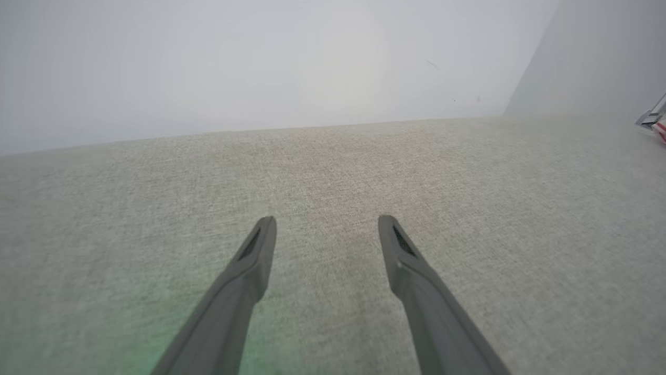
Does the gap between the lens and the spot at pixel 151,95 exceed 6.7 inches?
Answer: yes
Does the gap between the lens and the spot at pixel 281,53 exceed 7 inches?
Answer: yes
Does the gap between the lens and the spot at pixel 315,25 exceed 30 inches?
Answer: no
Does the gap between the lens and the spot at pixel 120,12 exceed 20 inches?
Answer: no
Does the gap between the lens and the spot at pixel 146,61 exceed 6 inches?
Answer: yes
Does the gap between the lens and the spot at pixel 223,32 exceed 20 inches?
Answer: no
